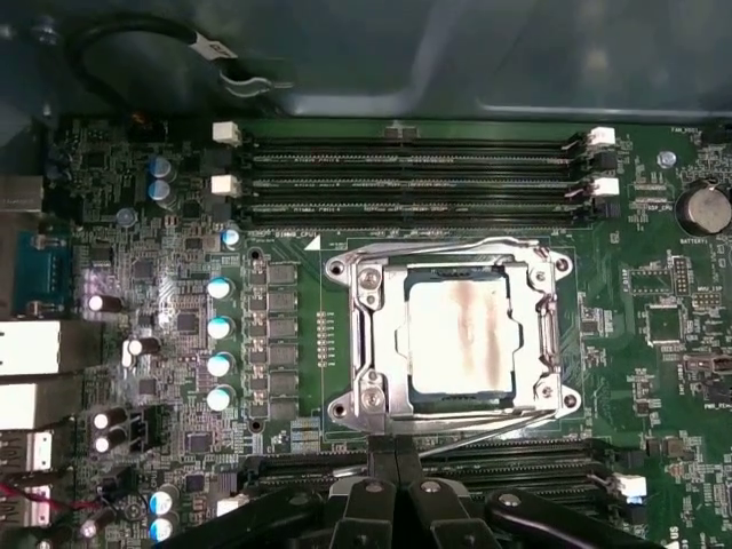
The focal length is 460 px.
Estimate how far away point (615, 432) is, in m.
0.186
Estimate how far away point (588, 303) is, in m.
0.190
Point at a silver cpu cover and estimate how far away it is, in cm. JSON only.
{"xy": [455, 332], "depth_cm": 17.5}
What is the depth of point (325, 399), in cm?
17.7
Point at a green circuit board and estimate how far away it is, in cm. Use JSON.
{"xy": [646, 294], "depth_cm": 19.2}
